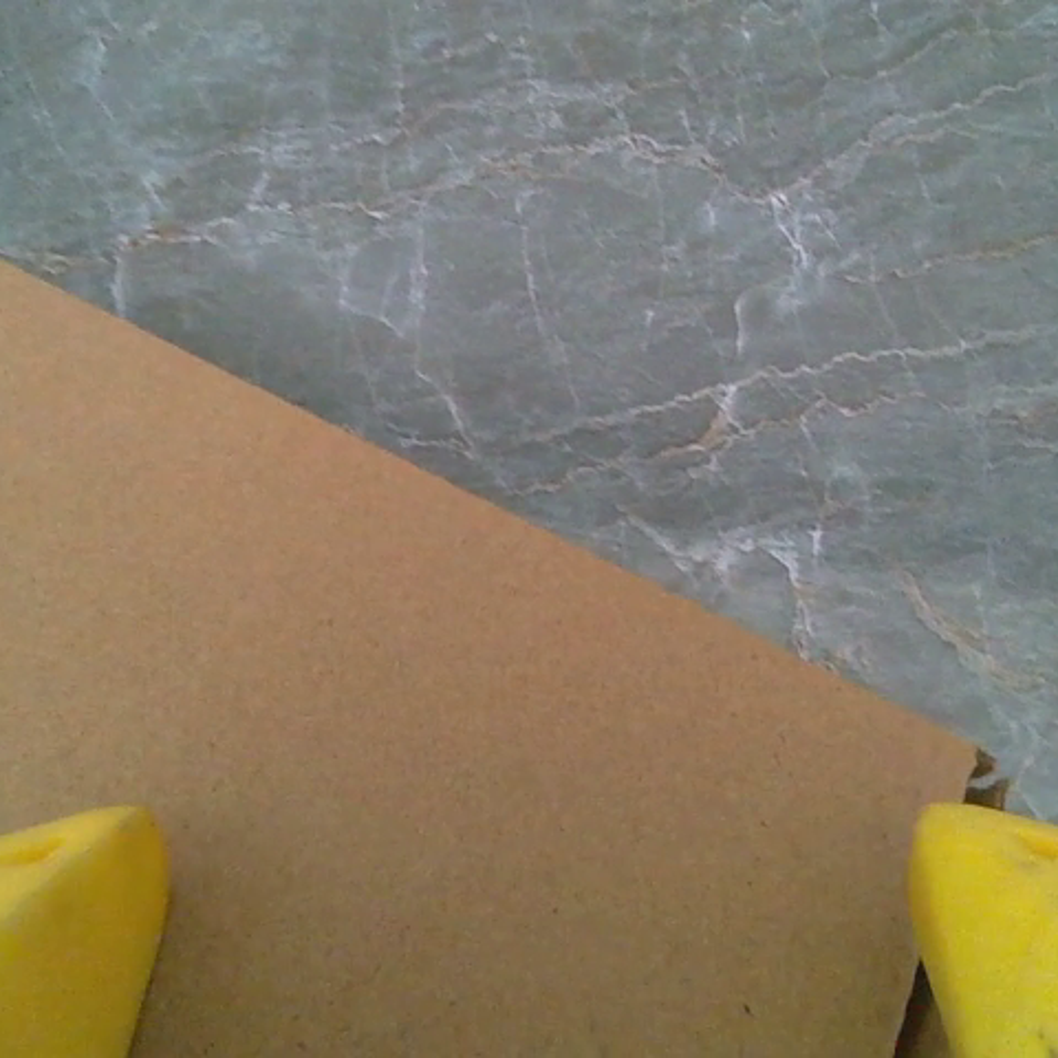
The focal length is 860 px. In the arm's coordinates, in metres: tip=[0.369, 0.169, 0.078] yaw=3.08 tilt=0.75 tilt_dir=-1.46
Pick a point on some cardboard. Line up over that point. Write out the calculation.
Cardboard: at (488, 799)
Spot straight below the gripper: (551, 837)
Offset right in the image ≈ -0.007 m
Offset up in the image ≈ 0.005 m
Image right, in the arm's axes = (cos(yaw), sin(yaw)) = (cos(3.08), sin(3.08)) = (-0.998, 0.062)
Image up, in the arm's axes = (-sin(yaw), cos(yaw)) = (-0.062, -0.998)
Move = offset right × image right + offset up × image up = -0.007 × (-0.998, 0.062) + 0.005 × (-0.062, -0.998) = (0.007, -0.005) m
Target = tip + move = (0.369, 0.169) + (0.007, -0.005) = (0.376, 0.164) m
Length of the move = √(0.007² + (-0.005)²) = 0.009 m
Lined up already (within 0.02 m)? 0.009 < 0.02, so yes
